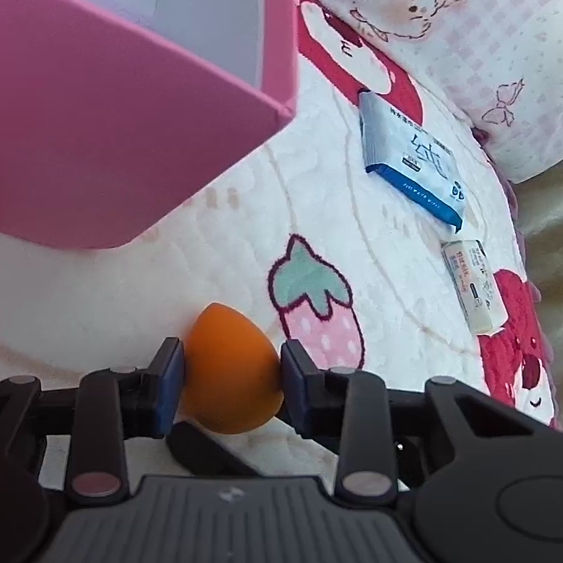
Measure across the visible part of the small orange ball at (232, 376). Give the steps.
Physical size ≈ 4.3 cm
Edges: (230, 433), (236, 311)
Size in pixels = sqrt((236 - 230)^2 + (433 - 311)^2) = 122 px
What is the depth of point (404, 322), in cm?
27.7
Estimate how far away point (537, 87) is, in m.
0.455
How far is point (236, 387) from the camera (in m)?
0.147
